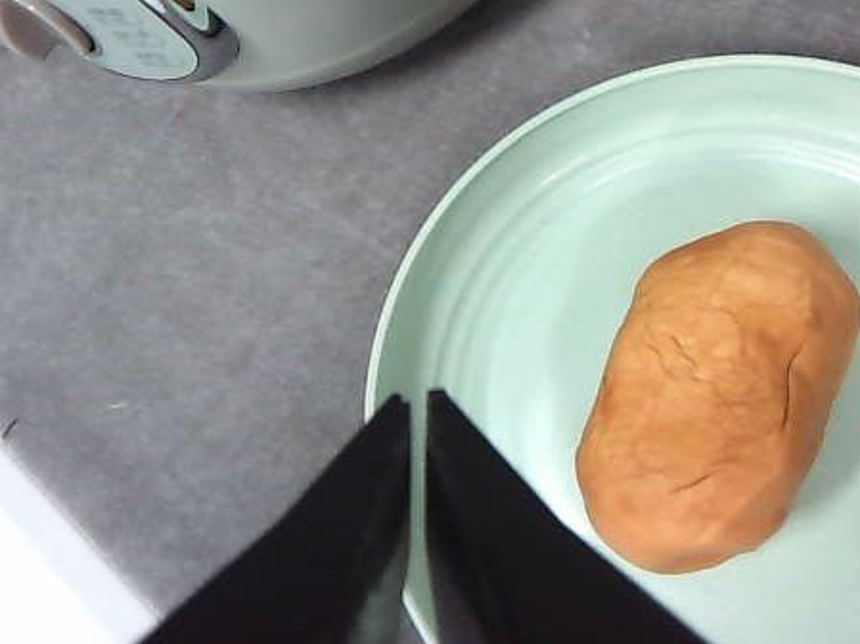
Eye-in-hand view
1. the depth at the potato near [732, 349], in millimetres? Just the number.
200
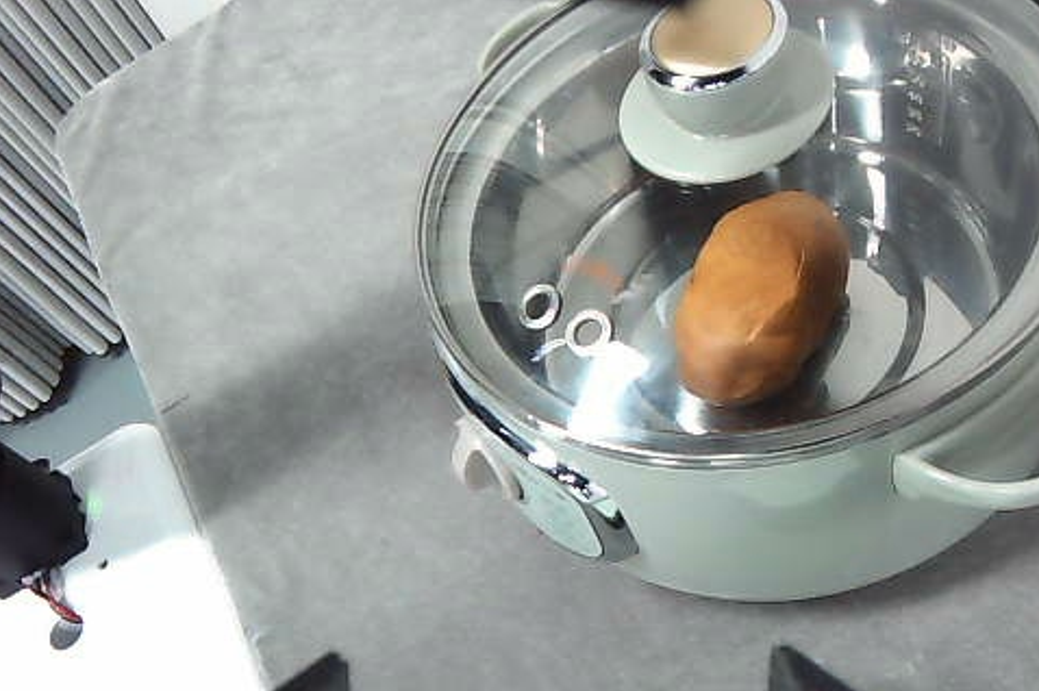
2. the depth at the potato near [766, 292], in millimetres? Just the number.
364
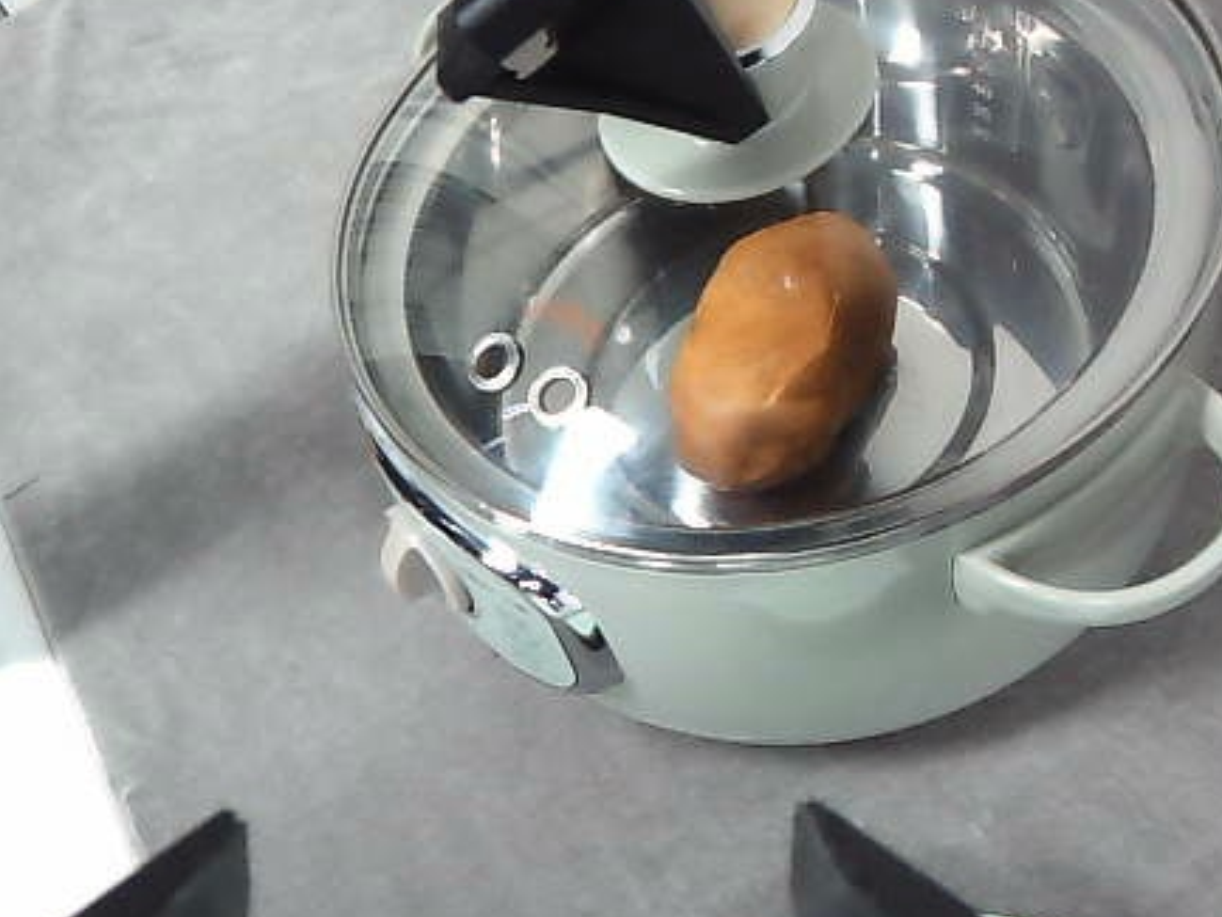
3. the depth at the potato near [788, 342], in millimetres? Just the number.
364
